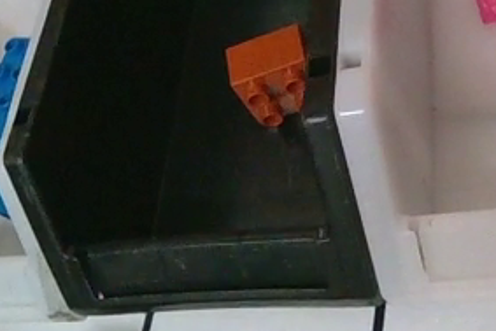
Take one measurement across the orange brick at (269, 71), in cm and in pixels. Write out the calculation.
Physical size ≈ 3.4 cm
Edges: (258, 38), (285, 114)
Size in the image = √((285 − 258)² + (114 − 38)²) = 81 px
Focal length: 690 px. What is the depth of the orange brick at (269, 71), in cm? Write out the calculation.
Distance = focal length × physical size ÷ size in the image = 690 × 3.4 ÷ 81 = 29.0 cm
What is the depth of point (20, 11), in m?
0.36
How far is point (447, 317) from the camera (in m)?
0.24
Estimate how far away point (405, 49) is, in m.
0.24
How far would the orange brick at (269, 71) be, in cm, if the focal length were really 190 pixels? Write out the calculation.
Distance = focal length × physical size ÷ size in the image = 190 × 3.4 ÷ 81 = 8.0 cm
